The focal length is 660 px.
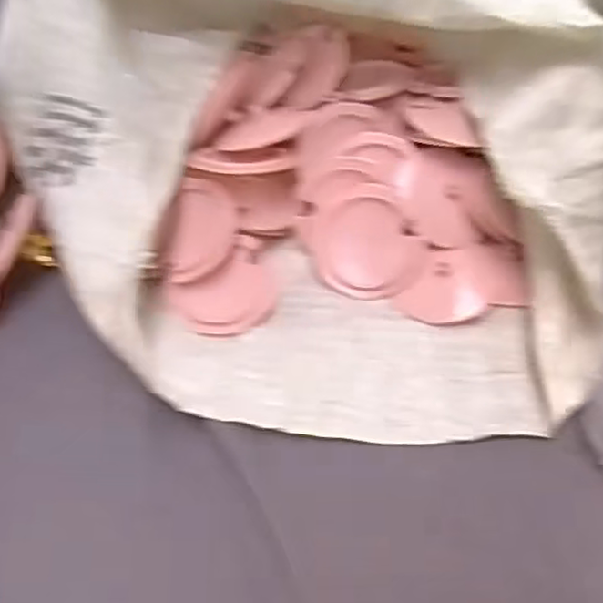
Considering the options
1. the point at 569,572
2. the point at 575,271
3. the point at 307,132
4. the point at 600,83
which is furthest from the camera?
the point at 307,132

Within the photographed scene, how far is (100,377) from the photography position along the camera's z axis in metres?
0.427

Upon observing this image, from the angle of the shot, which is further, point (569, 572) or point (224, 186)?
point (224, 186)

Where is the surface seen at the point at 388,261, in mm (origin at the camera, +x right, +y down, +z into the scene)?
(61, -27, 461)

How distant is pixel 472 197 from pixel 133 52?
11.08 inches

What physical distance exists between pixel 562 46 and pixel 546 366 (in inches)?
8.40

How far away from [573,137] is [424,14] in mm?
128

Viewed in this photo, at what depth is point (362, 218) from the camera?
1.520ft

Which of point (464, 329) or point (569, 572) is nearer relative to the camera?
point (569, 572)

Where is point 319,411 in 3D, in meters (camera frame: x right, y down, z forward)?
(0.011, 0.068, 0.406)

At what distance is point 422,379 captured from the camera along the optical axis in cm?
42.2

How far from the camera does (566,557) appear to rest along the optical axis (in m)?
0.340

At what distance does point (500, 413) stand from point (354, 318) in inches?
4.65

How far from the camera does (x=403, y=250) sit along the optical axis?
0.460 metres

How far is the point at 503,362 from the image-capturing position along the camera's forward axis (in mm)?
421

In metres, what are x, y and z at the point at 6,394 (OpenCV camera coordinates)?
(-0.188, 0.060, 0.429)

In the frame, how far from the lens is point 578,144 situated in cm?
43.7

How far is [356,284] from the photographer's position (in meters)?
0.466

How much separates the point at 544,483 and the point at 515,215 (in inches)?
7.38

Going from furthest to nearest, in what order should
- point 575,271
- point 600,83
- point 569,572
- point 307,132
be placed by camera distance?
point 307,132
point 600,83
point 575,271
point 569,572

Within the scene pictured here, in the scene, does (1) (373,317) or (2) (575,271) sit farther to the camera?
(1) (373,317)

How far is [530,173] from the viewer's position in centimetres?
40.9

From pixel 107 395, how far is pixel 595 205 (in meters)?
0.328
